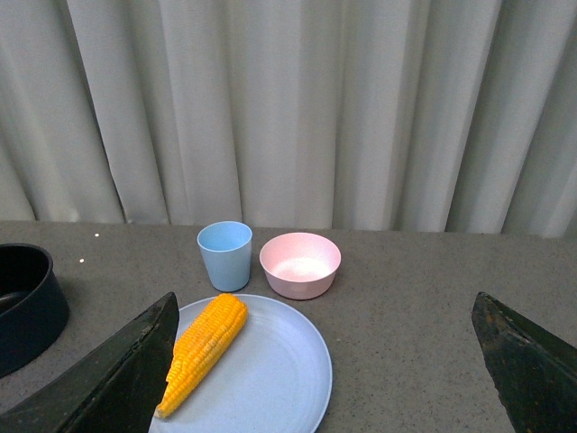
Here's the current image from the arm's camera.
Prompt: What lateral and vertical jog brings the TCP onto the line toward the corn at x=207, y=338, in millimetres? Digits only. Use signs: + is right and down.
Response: [-97, 237]

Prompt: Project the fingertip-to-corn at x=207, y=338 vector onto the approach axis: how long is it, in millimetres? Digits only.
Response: 197

